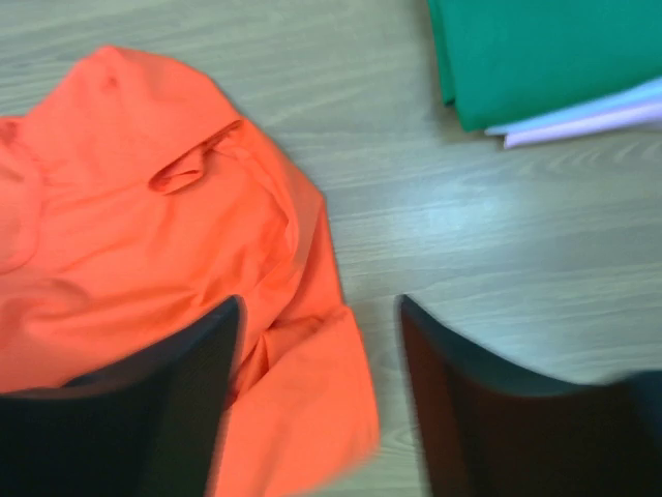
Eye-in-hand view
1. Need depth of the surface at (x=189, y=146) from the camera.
~32.9 cm
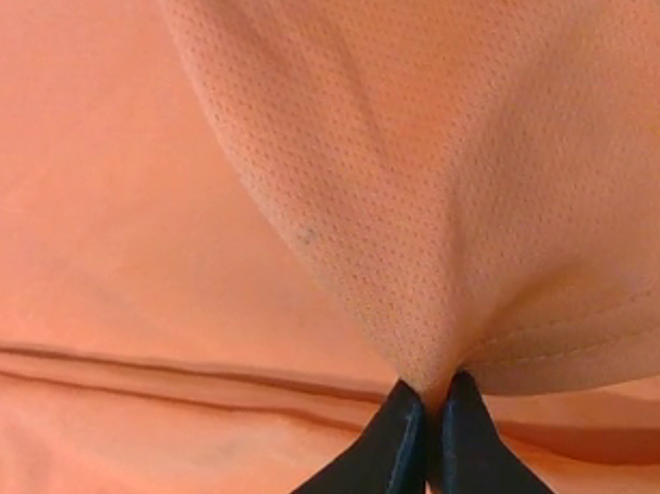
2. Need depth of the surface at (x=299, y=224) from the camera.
~14.9 cm
